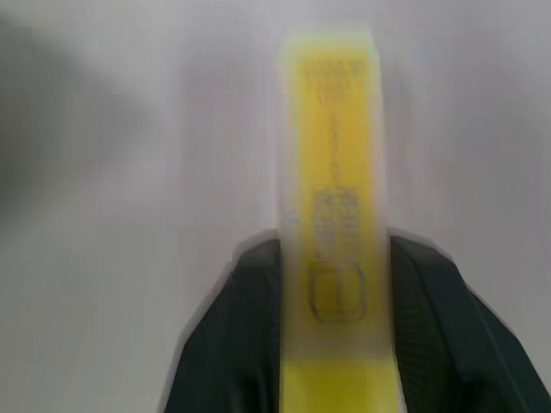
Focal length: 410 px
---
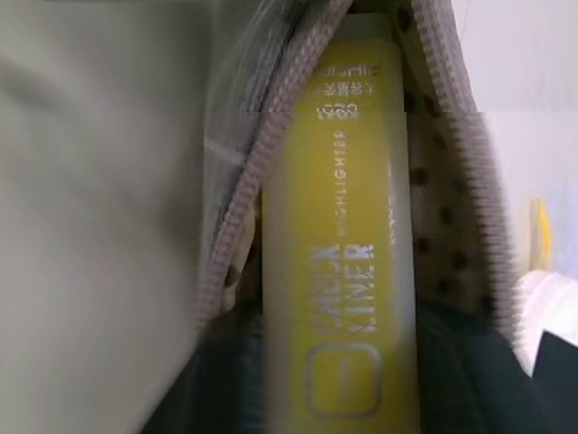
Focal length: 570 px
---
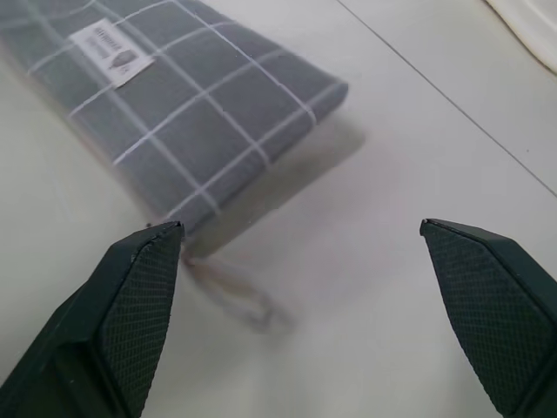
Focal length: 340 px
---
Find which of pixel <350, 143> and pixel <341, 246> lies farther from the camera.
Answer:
It would be pixel <350, 143>.
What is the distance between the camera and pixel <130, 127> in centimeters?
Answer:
16.2 centimeters.
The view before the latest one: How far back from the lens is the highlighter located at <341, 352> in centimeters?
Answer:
Around 8.4 centimeters.
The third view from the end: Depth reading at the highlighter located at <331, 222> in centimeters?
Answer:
It's roughly 8.9 centimeters from the lens.
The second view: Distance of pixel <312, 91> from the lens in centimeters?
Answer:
Close to 9.2 centimeters.
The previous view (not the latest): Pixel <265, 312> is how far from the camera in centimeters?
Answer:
It's 8.7 centimeters away.
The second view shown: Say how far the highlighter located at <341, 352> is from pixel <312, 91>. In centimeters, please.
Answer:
approx 4.1 centimeters
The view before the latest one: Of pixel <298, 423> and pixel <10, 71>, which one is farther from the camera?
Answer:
Pixel <10, 71> is the more distant one.
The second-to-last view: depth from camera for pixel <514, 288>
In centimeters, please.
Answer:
I'd say 9.0 centimeters.
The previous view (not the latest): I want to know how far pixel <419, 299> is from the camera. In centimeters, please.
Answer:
Approximately 9.5 centimeters.
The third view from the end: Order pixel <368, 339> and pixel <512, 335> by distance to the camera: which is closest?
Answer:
Pixel <512, 335> sits closer.
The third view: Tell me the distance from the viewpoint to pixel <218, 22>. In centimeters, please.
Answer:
Close to 19.8 centimeters.
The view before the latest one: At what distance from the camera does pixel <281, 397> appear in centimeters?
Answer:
I'd estimate 8.4 centimeters.
